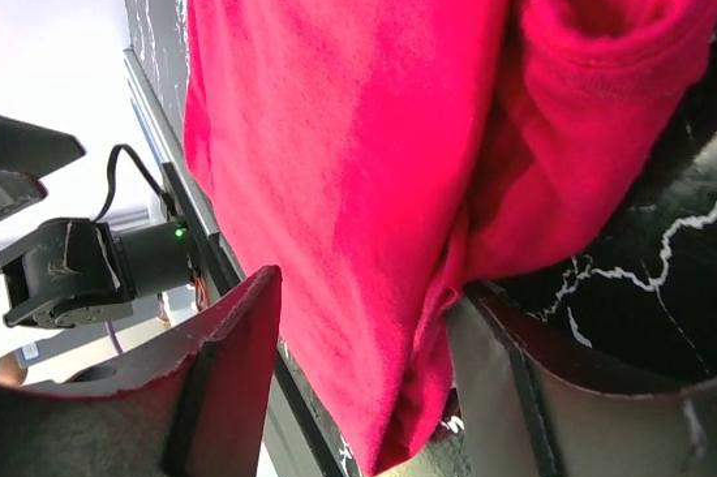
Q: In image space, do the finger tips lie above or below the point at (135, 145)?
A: In the image, the finger tips are below the point at (135, 145).
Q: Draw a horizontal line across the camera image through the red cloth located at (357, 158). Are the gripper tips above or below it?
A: The gripper tips appear below the red cloth located at (357, 158) in the camera image.
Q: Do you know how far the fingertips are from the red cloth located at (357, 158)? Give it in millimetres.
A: The Euclidean distance from the gripper fingertips to the red cloth is 39 mm.
